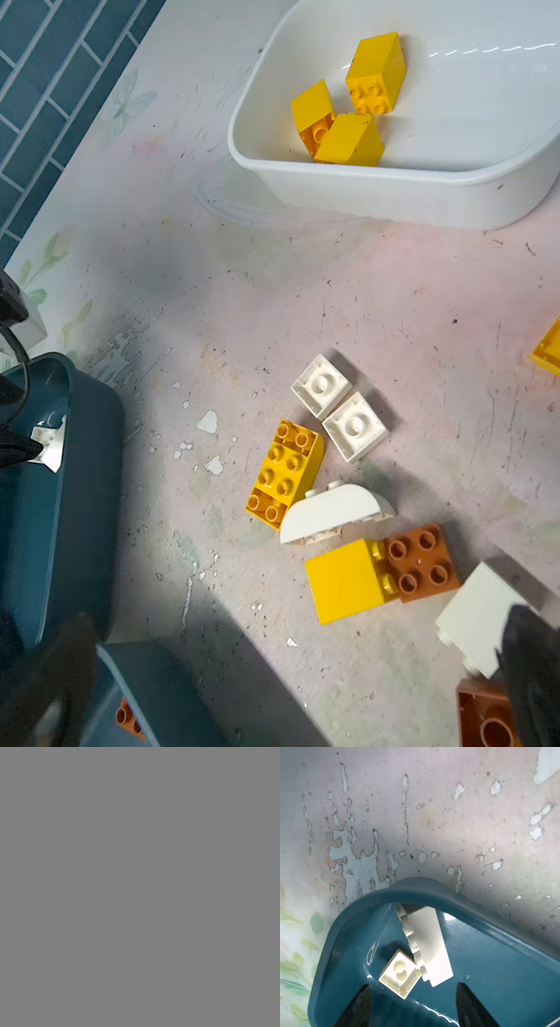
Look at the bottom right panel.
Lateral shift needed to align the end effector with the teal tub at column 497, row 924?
Right 38 millimetres.
